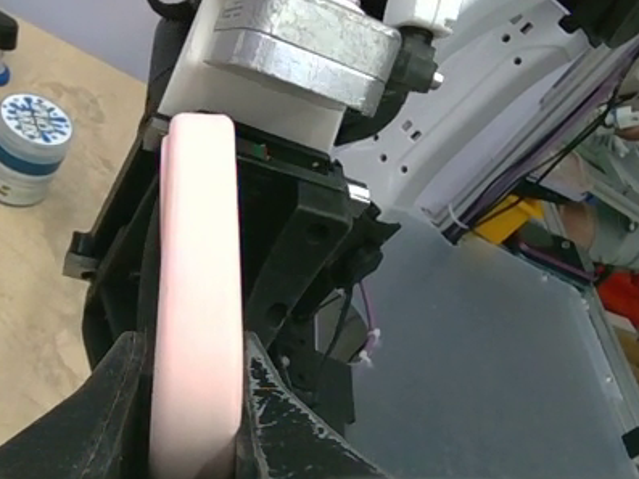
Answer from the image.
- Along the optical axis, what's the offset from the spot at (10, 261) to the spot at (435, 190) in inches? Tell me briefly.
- Roughly 17.5 inches farther from the camera.
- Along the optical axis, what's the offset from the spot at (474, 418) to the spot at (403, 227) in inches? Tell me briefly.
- Roughly 7.2 inches farther from the camera.
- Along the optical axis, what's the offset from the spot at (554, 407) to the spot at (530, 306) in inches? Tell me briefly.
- Roughly 5.4 inches farther from the camera.
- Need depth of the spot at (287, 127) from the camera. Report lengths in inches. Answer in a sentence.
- It's roughly 8.9 inches from the lens.
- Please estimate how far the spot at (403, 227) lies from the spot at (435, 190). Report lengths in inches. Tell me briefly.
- Estimated: 3.4 inches.
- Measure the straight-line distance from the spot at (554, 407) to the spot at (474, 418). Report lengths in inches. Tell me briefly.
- About 5.9 inches apart.
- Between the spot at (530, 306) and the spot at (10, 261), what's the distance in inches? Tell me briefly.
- Around 26.7 inches, point to point.
